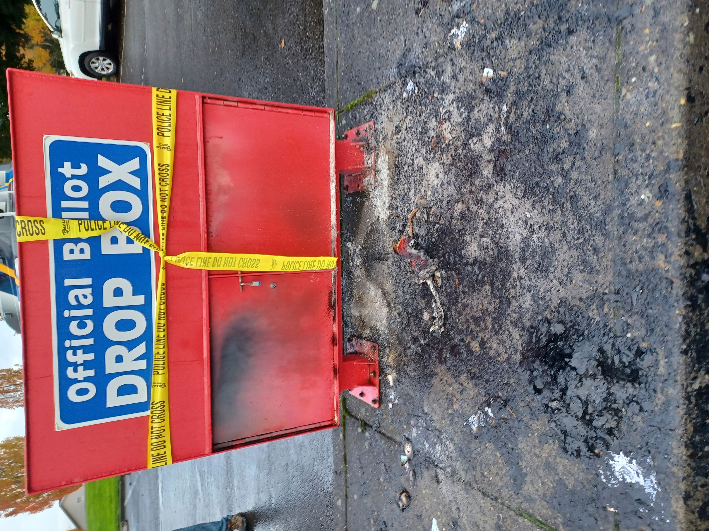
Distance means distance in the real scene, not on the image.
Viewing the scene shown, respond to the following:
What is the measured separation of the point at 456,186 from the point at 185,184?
147 centimetres

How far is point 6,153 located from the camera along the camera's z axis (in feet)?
33.2

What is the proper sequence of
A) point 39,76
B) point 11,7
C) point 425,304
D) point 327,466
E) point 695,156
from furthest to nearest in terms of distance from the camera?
point 11,7
point 327,466
point 425,304
point 39,76
point 695,156

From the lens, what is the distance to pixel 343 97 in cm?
305

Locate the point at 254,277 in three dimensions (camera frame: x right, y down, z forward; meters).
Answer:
(-0.58, 0.07, 2.27)

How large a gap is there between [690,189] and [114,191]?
2.44 metres

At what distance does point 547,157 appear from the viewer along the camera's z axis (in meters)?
1.76

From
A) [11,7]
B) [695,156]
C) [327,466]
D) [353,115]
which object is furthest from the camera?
[11,7]

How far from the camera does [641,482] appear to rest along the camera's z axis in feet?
5.02

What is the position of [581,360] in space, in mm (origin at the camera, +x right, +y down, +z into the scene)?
(983, 411, 1701)

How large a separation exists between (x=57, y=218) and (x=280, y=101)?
2648 millimetres

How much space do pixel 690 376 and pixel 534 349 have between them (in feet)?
1.90

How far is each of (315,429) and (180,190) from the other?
5.52 ft

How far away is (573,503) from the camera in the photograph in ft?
5.77

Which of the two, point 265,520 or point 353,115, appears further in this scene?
point 265,520

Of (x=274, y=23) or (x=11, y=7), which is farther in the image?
(x=11, y=7)

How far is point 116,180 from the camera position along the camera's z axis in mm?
1943

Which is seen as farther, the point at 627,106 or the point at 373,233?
the point at 373,233

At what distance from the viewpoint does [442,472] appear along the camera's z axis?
2.42 m

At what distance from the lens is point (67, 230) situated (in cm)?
181

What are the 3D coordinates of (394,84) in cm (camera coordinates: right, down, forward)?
(26, -119, 258)

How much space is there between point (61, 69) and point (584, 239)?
1400cm

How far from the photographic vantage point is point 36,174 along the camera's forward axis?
179 cm
